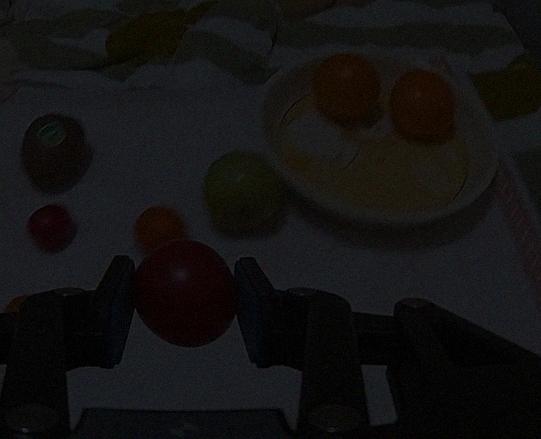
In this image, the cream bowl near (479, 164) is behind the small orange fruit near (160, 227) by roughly 5.8cm.
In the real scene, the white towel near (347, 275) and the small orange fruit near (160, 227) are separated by 13.0cm, point to point.
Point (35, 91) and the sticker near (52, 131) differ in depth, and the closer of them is the sticker near (52, 131).
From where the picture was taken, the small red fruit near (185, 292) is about 12.8cm away.
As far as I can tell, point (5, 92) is 49.1cm from the camera.
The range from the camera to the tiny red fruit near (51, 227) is 33.8cm.
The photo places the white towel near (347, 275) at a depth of 34.9cm.
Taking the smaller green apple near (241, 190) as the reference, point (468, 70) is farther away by 46.2cm.
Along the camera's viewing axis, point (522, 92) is 62.3cm out.
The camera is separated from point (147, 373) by 29.9cm.
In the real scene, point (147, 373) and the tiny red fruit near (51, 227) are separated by 12.5cm, point to point.
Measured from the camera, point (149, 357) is 30.6cm away.
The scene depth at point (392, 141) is 42.5cm.
